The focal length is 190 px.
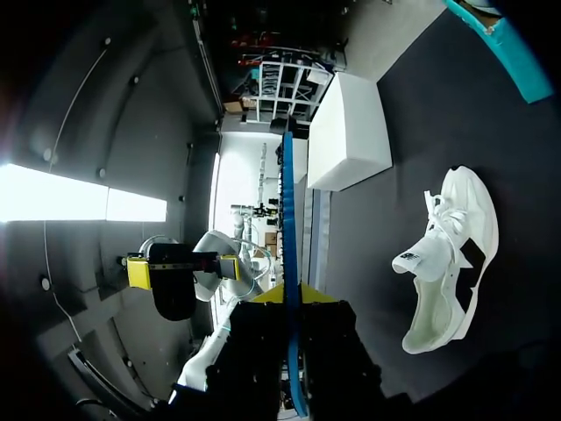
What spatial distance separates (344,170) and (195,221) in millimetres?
4690

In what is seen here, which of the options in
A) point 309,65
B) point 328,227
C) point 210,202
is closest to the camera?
point 328,227

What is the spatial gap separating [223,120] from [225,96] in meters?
0.782

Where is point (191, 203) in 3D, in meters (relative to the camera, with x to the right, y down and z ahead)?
(-2.684, -0.312, 4.312)

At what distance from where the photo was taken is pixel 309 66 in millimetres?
2406

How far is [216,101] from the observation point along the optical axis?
3.881m

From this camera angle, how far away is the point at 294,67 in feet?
9.213

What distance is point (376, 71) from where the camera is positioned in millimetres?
1459

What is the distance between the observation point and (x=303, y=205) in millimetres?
1530

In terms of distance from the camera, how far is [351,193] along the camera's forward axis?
66.4 centimetres

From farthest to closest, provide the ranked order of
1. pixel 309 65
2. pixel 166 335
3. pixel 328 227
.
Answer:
pixel 166 335, pixel 309 65, pixel 328 227

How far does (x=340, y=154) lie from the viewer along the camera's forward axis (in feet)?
1.416

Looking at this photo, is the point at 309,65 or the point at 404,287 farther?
the point at 309,65

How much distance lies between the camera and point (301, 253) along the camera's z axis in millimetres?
1479

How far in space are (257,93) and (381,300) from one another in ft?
13.288

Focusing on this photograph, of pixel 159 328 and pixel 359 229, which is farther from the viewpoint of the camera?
pixel 159 328

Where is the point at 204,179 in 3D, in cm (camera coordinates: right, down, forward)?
(-233.6, -95.6, 437.7)

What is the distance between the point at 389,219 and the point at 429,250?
27.9cm

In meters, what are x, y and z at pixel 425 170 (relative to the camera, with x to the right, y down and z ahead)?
(0.278, -0.095, 0.308)

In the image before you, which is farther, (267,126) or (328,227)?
(267,126)

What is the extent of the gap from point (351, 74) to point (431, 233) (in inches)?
116.24

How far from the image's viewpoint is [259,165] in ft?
14.601

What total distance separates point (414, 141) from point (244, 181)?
175.32 inches
